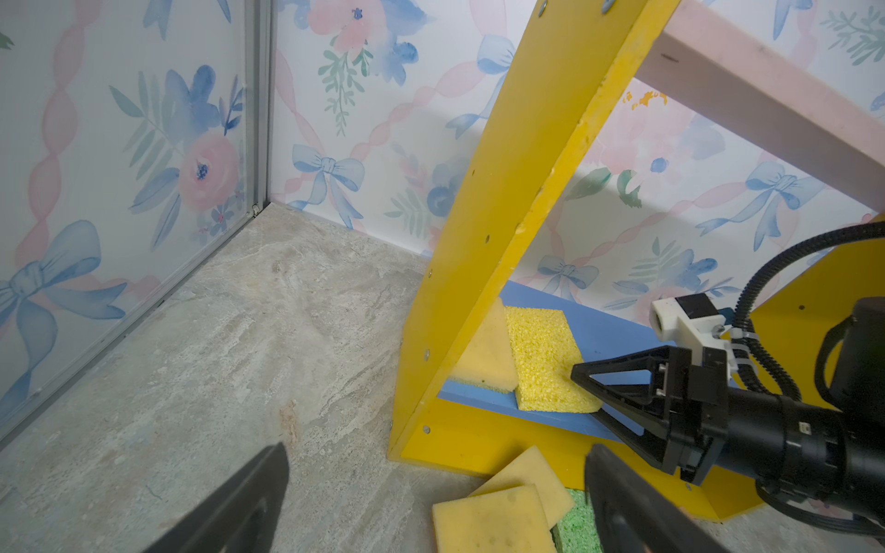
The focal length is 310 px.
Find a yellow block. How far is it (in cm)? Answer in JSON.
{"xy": [499, 521], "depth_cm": 31.3}
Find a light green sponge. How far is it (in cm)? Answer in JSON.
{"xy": [573, 523], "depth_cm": 36.5}
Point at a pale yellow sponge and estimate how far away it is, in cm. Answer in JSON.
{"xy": [542, 340], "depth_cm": 34.9}
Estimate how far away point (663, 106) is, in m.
0.537
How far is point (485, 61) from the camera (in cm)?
51.4
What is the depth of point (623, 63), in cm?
13.3
